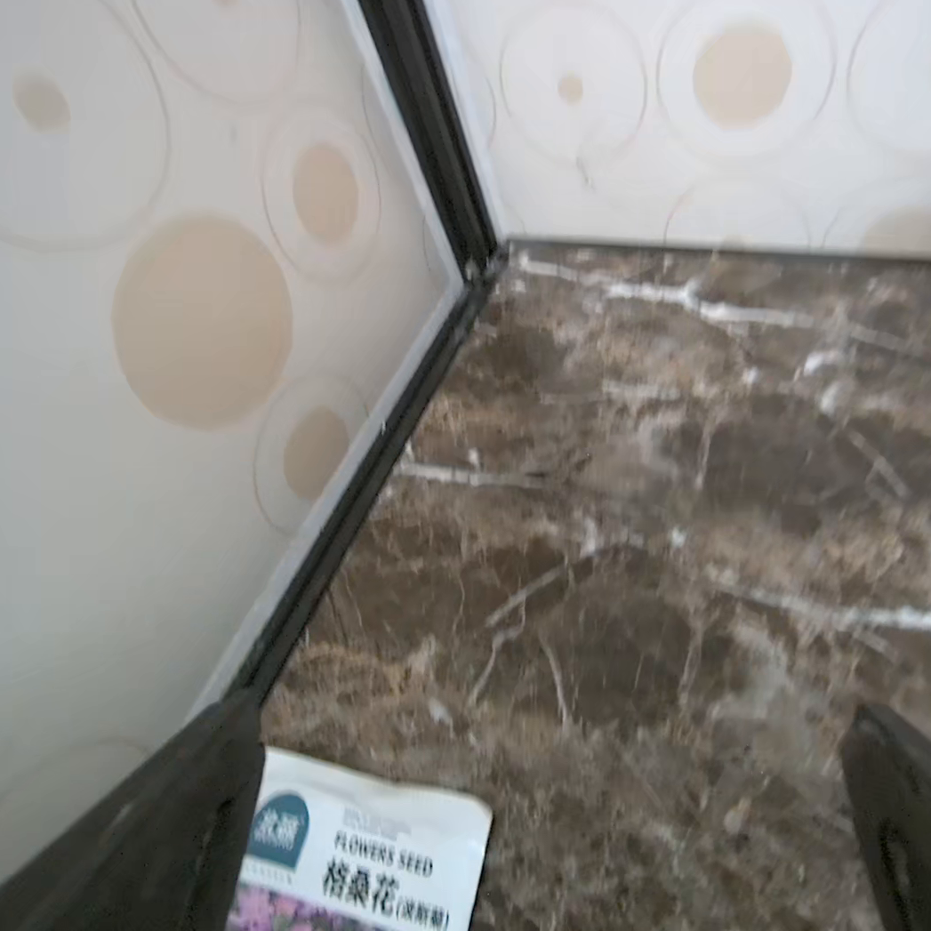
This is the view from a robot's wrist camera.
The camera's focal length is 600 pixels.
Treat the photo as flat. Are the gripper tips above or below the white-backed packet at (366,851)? above
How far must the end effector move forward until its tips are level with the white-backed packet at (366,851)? 69 mm
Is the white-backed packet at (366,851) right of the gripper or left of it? left
